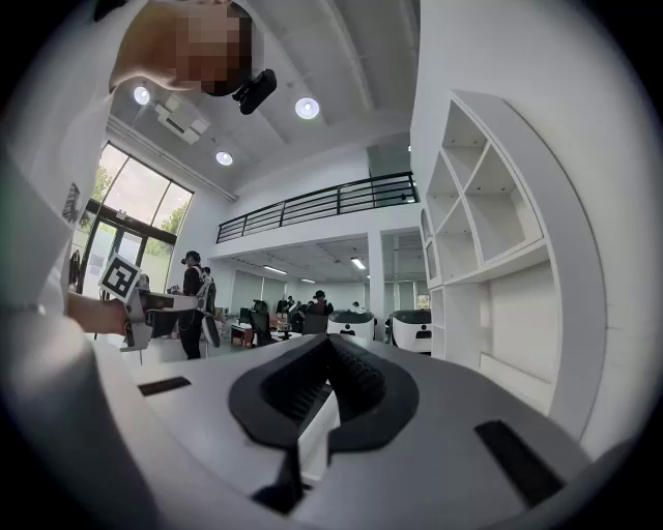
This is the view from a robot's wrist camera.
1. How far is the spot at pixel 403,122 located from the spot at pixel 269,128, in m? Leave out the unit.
3.69
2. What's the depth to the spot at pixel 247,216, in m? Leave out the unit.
4.29
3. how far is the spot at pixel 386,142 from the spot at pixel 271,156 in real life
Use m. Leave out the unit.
3.63
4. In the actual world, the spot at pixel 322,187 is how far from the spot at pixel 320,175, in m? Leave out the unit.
0.46
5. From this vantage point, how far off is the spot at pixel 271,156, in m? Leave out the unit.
4.51
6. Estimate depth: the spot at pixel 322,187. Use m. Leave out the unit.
3.57
